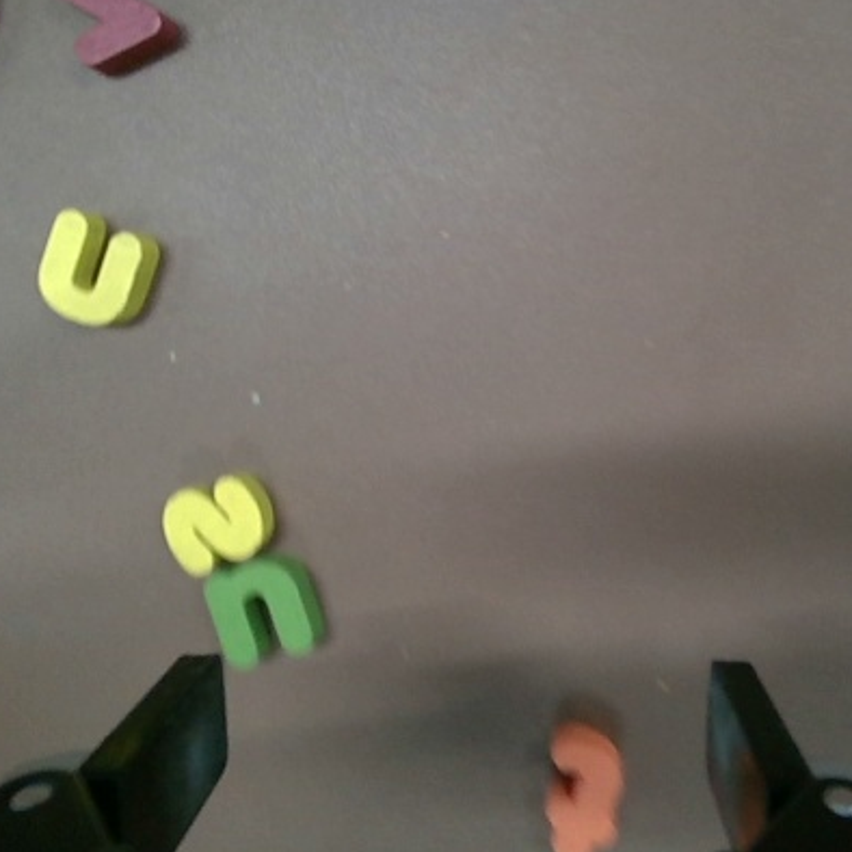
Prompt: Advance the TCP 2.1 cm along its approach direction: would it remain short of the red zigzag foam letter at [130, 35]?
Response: yes

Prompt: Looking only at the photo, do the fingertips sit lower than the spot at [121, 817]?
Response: No.

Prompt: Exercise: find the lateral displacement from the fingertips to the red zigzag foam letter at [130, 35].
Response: To line the gripper up with the red zigzag foam letter at [130, 35], it needs to move 3 in left.

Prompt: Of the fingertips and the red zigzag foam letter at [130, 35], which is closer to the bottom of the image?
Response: The fingertips are nearer the bottom of the image than the red zigzag foam letter at [130, 35].

